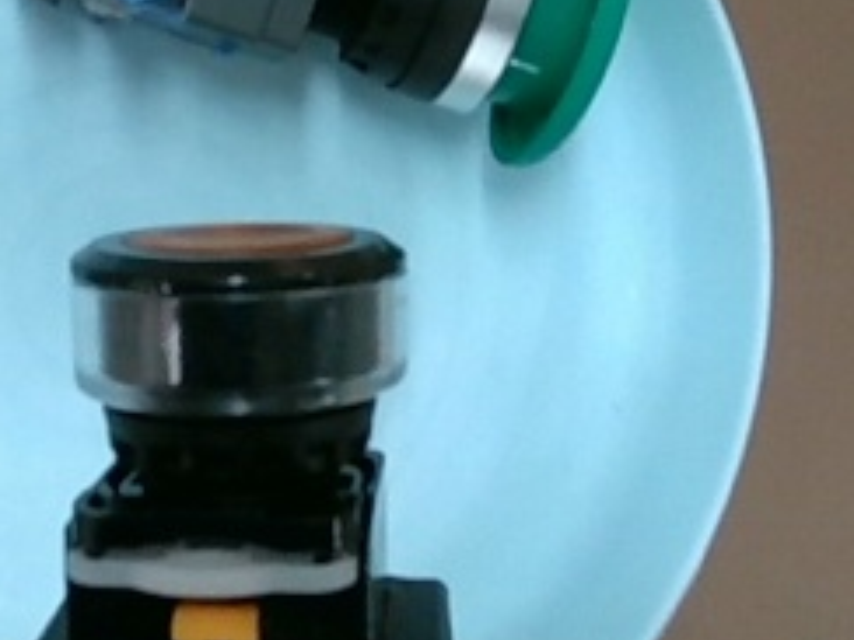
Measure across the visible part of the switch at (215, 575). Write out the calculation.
Actual size ≈ 2.8 cm
Endpoints: (68, 573), (369, 579)
Size in the image = √((369 − 68)² + (579 − 573)²) = 301 px
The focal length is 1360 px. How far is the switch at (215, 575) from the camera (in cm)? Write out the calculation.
Distance from the camera = focal length × actual size / size in the image = 1360 × 2.8 / 301 = 12.7 cm
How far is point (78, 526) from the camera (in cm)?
12.6
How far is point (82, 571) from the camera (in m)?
0.124
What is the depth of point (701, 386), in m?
0.201
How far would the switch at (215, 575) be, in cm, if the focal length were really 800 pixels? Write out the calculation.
Distance from the camera = focal length × actual size / size in the image = 800 × 2.8 / 301 = 7.4 cm
